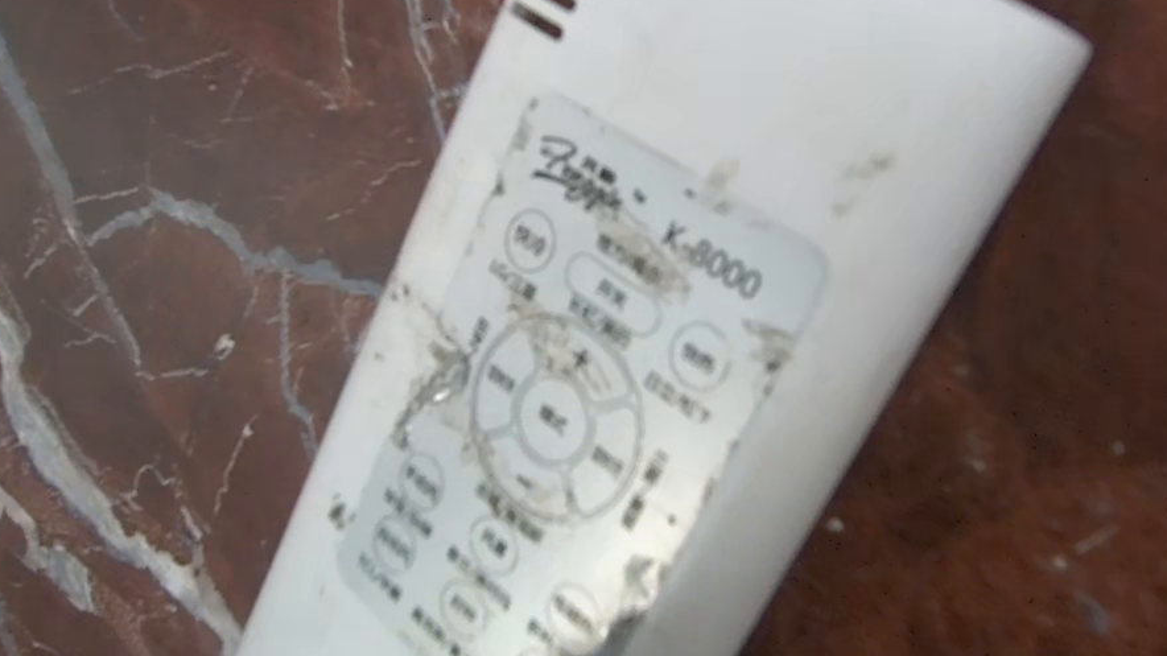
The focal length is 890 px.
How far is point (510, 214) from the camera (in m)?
0.094
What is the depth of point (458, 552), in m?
0.099
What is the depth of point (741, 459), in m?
0.084
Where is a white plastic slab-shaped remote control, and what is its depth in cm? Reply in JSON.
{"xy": [750, 119], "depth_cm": 8.2}
